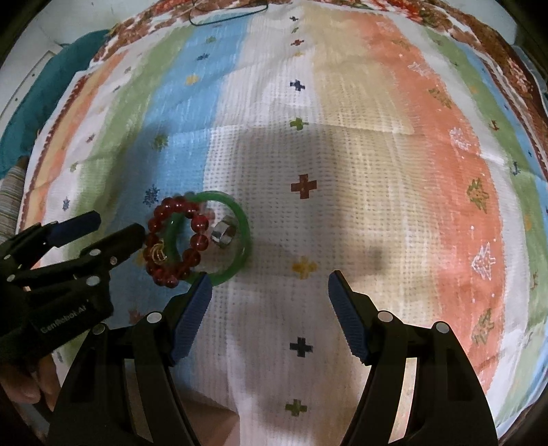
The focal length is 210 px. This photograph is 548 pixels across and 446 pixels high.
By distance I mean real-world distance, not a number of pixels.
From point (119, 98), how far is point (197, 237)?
318 mm

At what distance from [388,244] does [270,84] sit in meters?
0.190

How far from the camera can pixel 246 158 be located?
0.553 ft

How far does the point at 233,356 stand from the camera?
0.430 feet

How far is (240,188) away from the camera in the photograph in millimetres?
163

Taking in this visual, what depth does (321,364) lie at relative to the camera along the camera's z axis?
0.122 metres

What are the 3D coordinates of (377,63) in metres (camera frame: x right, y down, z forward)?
(0.137, -0.211, 0.192)

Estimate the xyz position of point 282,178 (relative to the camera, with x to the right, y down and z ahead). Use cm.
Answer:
(0.7, -3.5, 16.0)

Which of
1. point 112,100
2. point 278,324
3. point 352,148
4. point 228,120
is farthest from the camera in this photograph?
point 112,100

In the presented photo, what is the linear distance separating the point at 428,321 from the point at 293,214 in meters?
0.141

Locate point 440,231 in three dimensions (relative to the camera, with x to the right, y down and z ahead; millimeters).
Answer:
(141, 6, 136)

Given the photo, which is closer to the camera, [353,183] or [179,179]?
[353,183]

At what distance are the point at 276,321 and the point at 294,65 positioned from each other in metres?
0.258

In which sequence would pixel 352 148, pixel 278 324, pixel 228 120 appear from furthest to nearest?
pixel 228 120 → pixel 352 148 → pixel 278 324

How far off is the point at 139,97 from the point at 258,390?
1.241 ft

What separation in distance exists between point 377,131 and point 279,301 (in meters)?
0.165

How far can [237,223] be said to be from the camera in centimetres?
15.5

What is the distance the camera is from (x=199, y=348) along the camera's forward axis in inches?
5.33

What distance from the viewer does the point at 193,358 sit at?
0.134 metres

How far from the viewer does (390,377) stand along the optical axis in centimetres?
4.4

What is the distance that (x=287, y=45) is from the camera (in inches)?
8.34

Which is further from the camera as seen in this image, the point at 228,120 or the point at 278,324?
the point at 228,120

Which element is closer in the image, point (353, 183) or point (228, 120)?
point (353, 183)
